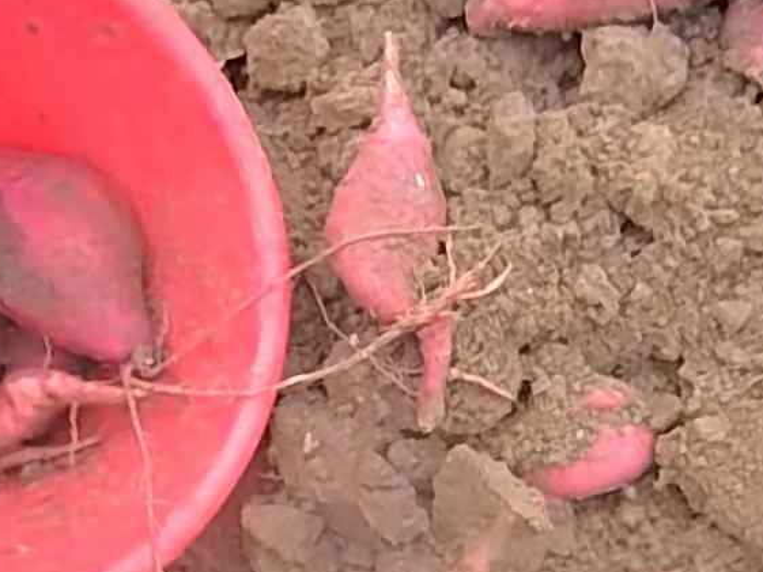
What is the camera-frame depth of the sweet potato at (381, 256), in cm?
50.7
